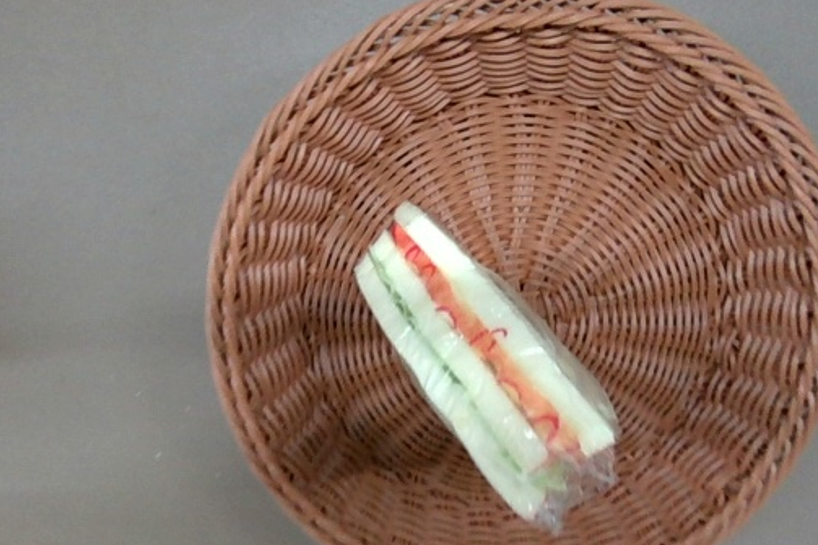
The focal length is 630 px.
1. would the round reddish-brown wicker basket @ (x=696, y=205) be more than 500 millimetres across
No
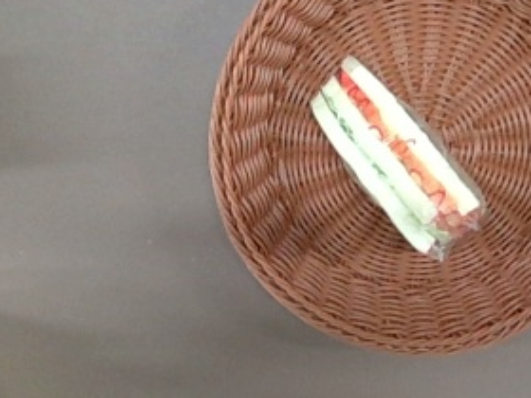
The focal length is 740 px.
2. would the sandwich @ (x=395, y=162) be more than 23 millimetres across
Yes
